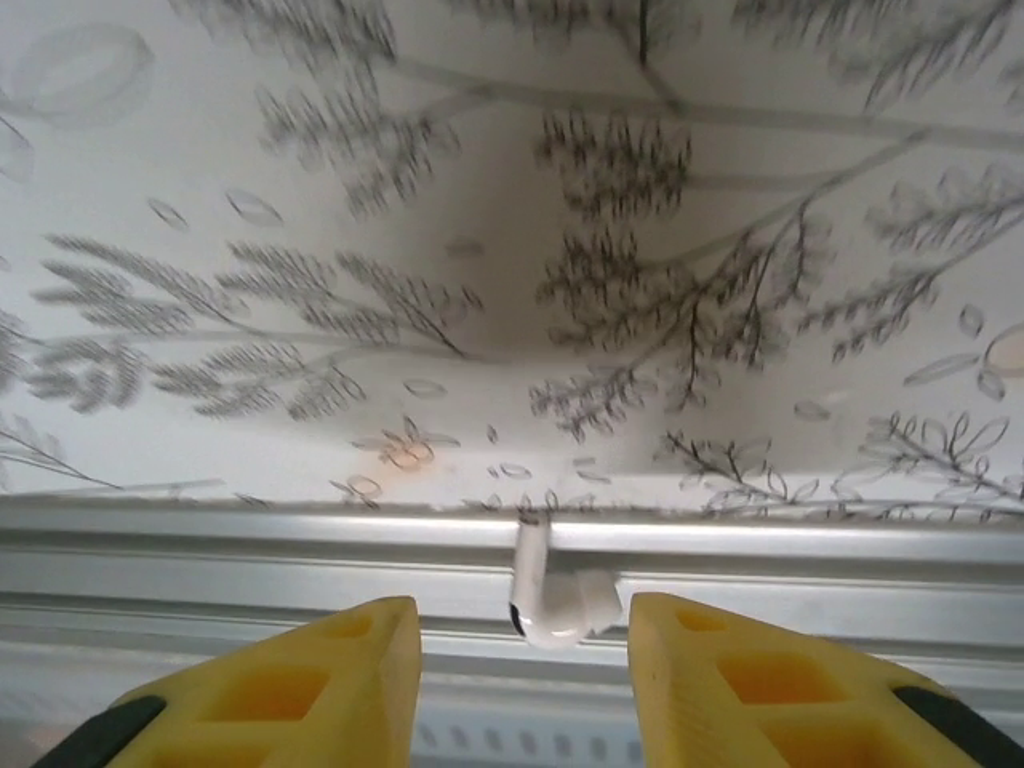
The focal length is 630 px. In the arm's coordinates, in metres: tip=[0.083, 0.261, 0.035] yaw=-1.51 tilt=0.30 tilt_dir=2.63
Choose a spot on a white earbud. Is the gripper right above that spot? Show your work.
White earbud: pixel (560, 608)
Spot straight below the gripper: (546, 482)
Error right in the image ≈ 0.004 m
Error up in the image ≈ -0.027 m
Image right, in the arm's axes = (cos(yaw), sin(yaw)) = (cos(-1.51), sin(-1.51)) = (0.061, -0.998)
Image up, in the arm's axes = (-sin(yaw), cos(yaw)) = (0.998, 0.061)
Move = error right × image right + error up × image up = 0.004 × (0.061, -0.998) + (-0.027) × (0.998, 0.061) = (-0.027, -0.006) m
New position = tip + move = (0.083, 0.261) + (-0.027, -0.006) = (0.056, 0.255) m
Length of the move = √((-0.027)² + (-0.006)²) = 0.028 m
Lined up (within 0.02 m)? 0.028 ≥ 0.02, so no
